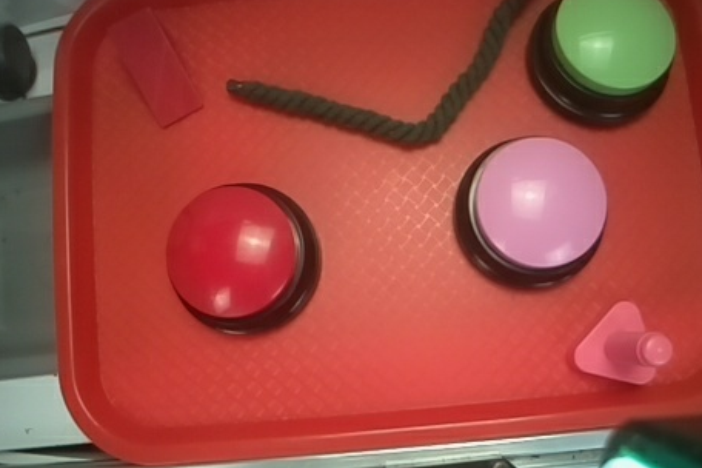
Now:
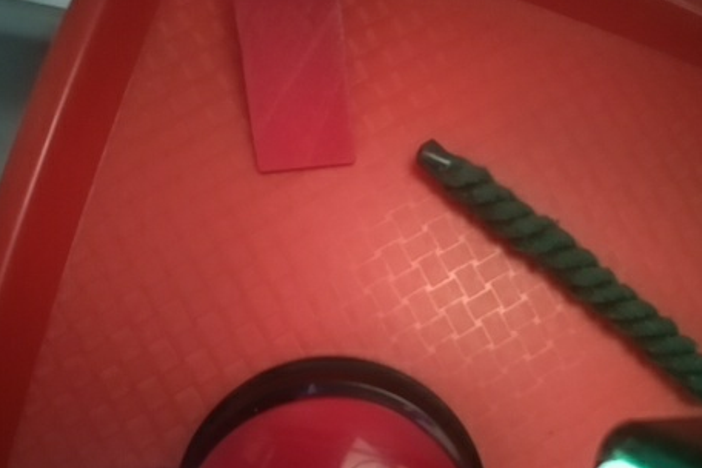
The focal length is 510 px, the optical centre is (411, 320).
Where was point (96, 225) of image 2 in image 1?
[101, 181]
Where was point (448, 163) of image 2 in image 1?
[240, 86]
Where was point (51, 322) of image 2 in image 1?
[96, 231]
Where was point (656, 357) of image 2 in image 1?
[376, 132]
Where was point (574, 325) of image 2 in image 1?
[333, 135]
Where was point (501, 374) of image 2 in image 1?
[305, 172]
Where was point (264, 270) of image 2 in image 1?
[180, 169]
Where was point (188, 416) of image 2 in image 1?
[169, 246]
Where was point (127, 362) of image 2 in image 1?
[135, 234]
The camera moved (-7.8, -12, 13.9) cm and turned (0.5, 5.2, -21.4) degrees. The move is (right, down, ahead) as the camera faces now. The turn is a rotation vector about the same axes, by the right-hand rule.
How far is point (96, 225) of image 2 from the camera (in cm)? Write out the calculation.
Same point in image 1: (101, 181)
Lens distortion: too large to triangulate
Depth by eye ≈ 14.1 cm
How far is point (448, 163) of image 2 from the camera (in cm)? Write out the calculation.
Same point in image 1: (240, 86)
Lens distortion: small
Without the rotation = (240, 86) rotated by (-0.5, -5.2, 21.4) degrees = (289, 29)
Shift in x = 289 - 448 = -159 px
Pixels from centre = 289 - 411 = -122 px
Depth = (focal length * move right - pixels from centre * move ahead) / shift = (510 * (-7.8) - (-122) * 13.9) / (-159) = (-3978 - (-1695.8)) / (-159) = -2282.2 / (-159) = 14.4 cm
